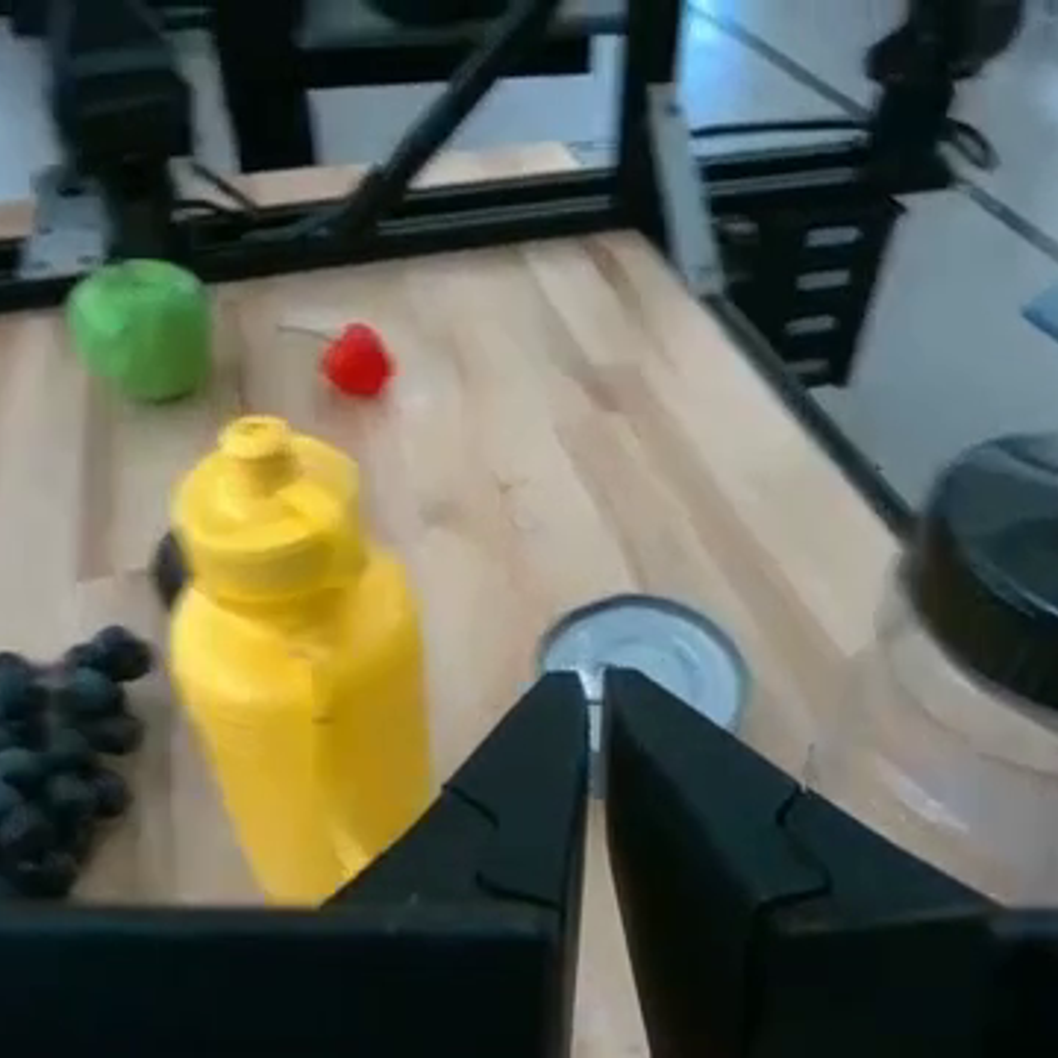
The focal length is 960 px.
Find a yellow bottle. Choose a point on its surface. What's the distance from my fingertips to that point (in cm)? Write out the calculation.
Where the fingertips would meet: pixel (596, 704), depth: about 11.0 cm
Yellow bottle: pixel (289, 648), depth: about 25.0 cm
Forward = object depth - fingertip depth = 25.0 - 11.0 = 14.0 cm
Right of the fingertips: about -6.7 cm
Down from the fingertips: about 1.0 cm
Total distance = sqrt(forward^2 + right^2 + down^2) = sqrt(14.0^2 + (-6.7)^2 + 1.0^2) = 15.6 cm
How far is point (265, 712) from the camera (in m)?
0.254
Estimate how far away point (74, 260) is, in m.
0.653
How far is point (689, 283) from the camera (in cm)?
67.3
